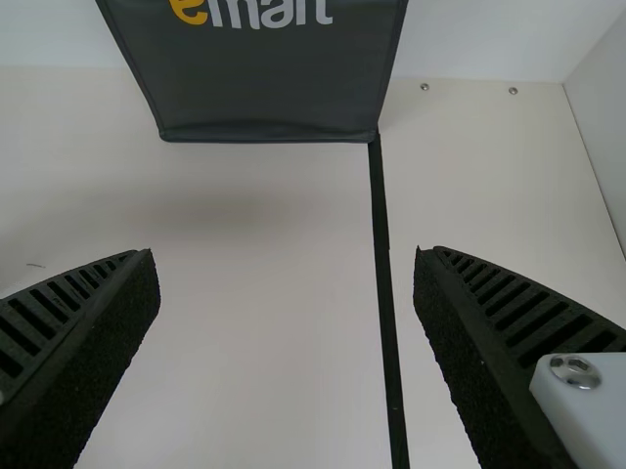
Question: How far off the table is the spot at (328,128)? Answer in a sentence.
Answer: The spot at (328,128) is 1.0 inches above the table.

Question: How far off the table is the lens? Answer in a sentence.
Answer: The lens's height over the table is 17.1 inches.

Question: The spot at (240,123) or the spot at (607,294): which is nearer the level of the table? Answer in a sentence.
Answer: The one that's lower is the spot at (607,294).

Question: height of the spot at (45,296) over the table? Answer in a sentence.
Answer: The spot at (45,296) is 13.7 inches above the table.

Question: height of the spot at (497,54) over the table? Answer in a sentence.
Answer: Measured up from the table, the spot at (497,54) is at 1.9 inches.

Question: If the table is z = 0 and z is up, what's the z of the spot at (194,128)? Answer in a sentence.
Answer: The spot at (194,128) is 0.9 inches above the table.

